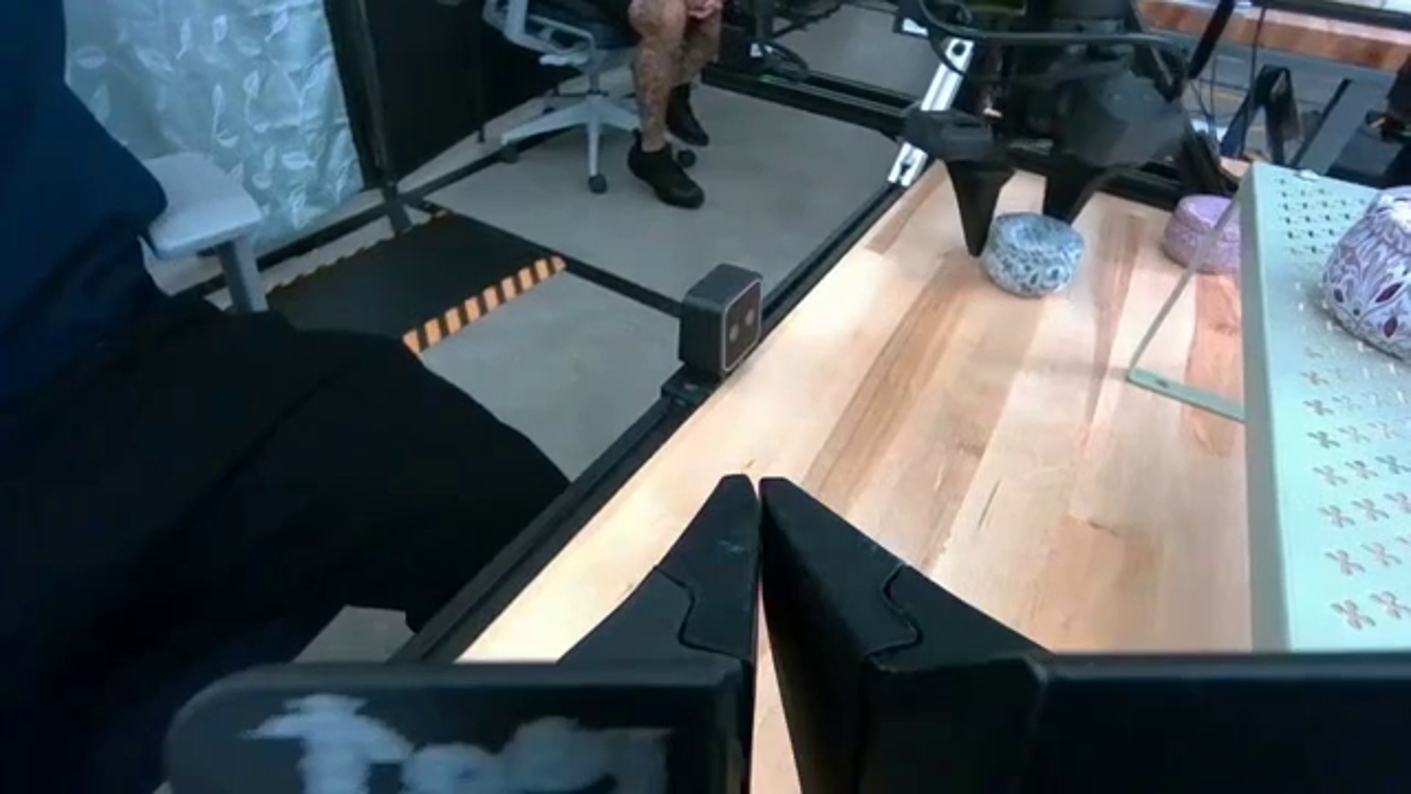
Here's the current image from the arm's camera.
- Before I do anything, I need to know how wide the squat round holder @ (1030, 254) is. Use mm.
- About 60 millimeters.
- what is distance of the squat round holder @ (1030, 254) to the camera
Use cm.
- Close to 48.6 centimeters.
